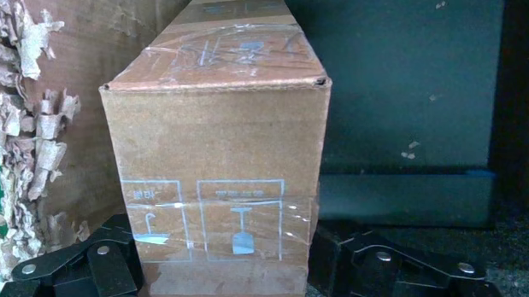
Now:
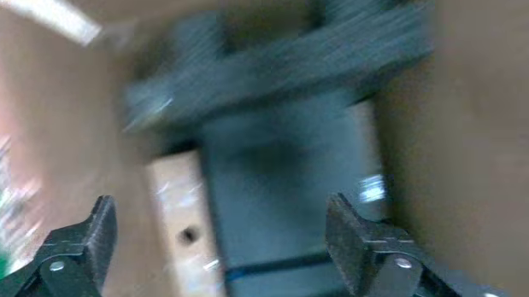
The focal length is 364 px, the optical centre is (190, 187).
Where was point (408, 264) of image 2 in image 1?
on the gripper
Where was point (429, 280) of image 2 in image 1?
on the gripper
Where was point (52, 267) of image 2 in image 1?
on the gripper
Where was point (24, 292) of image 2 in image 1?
on the gripper
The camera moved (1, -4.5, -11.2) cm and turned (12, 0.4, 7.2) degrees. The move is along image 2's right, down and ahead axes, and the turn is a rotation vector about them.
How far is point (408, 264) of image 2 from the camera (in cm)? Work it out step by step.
Same point in image 1: it moves with the camera, so can't triangulate
Depth ≈ 10.6 cm
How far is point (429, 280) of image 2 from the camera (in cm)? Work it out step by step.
Same point in image 1: it moves with the camera, so can't triangulate
Depth ≈ 10.7 cm
